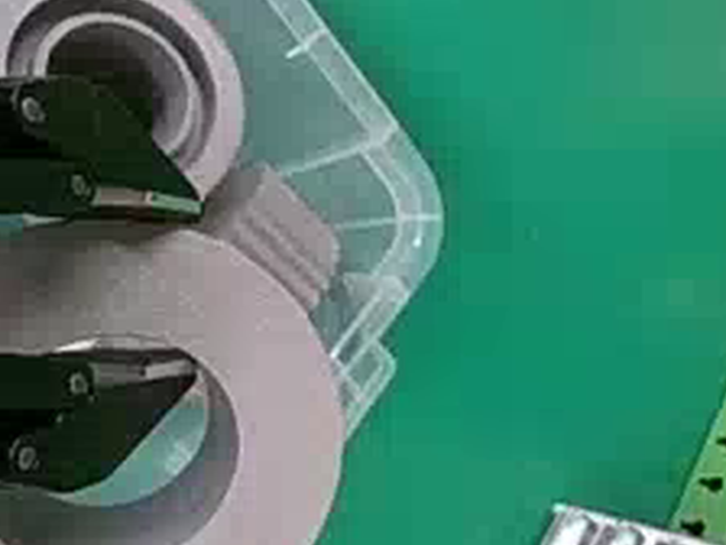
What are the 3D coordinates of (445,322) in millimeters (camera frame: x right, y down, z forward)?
(61, 36, 502)

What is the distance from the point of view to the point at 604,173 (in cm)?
60.4

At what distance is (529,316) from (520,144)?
0.138 meters

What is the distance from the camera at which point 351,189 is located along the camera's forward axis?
336 mm

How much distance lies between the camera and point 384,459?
468 millimetres

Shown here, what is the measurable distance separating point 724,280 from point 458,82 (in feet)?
1.299

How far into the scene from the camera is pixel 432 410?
0.492 meters

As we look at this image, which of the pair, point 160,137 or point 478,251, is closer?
point 160,137

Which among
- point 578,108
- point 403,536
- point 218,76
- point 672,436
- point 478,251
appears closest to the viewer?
point 218,76

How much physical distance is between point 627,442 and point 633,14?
0.403 metres

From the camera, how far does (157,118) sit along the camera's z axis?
302 millimetres

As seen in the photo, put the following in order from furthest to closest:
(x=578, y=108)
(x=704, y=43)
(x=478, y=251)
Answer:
(x=704, y=43) > (x=578, y=108) > (x=478, y=251)

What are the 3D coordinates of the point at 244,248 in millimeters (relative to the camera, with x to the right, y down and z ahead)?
(-47, -10, 304)

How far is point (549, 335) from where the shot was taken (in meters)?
0.556

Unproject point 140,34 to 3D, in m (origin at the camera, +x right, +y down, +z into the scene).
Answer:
(-0.082, -0.090, 0.282)

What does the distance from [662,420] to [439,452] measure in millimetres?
272

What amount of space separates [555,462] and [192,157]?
0.397 metres

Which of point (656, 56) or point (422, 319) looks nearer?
point (422, 319)

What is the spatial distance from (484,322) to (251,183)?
25.2cm

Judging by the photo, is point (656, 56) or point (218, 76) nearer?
point (218, 76)

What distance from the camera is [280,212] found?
0.321 m

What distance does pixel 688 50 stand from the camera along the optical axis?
684 mm

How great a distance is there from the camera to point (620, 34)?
0.623 meters
